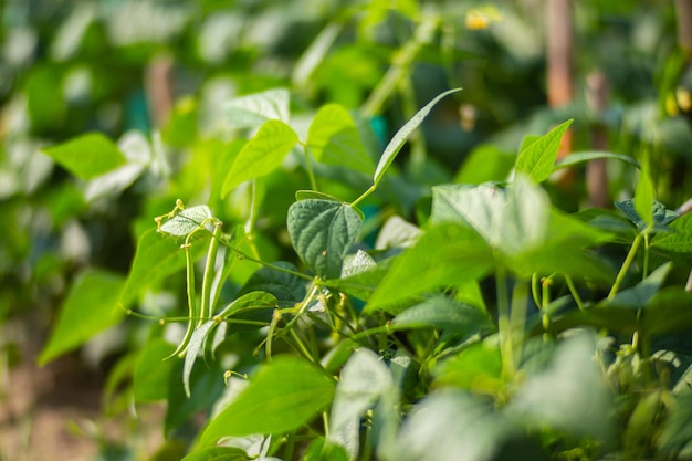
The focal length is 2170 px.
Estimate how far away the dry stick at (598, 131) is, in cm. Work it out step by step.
Edges: (597, 69), (597, 206)
Physical size ≈ 13.6 cm
Size in pixels = 206 - 69 = 137 px
Depth = focal length × physical size / size in pixels = 2170 × 13.6 / 137 = 215.4 cm
